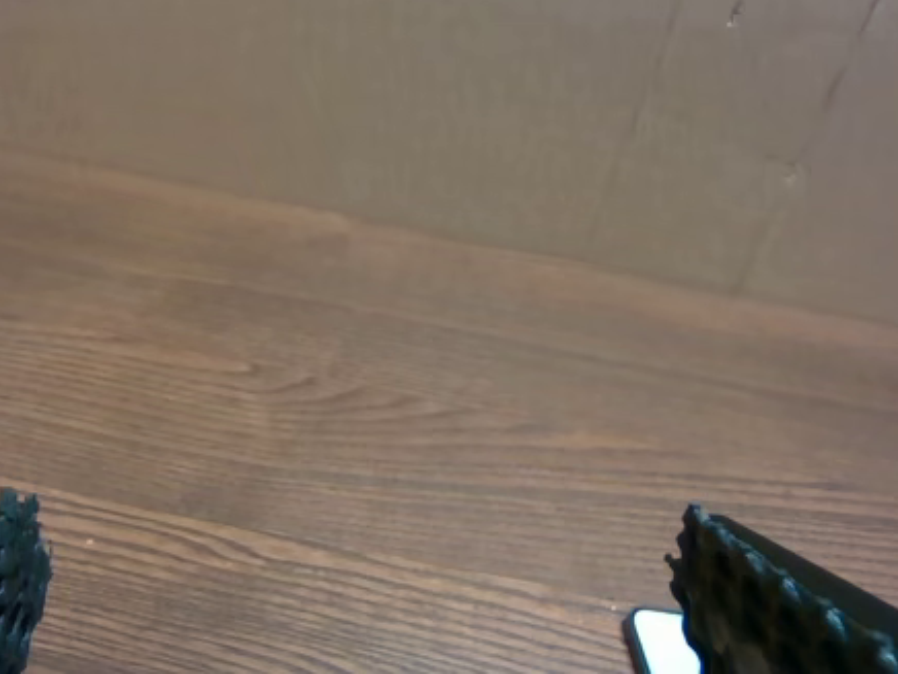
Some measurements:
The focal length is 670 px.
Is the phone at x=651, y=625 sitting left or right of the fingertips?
right
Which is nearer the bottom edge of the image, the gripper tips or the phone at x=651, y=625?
the phone at x=651, y=625
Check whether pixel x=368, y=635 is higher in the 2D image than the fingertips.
no
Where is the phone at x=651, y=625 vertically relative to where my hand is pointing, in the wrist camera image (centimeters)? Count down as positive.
17.7
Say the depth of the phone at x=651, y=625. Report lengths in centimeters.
28.5
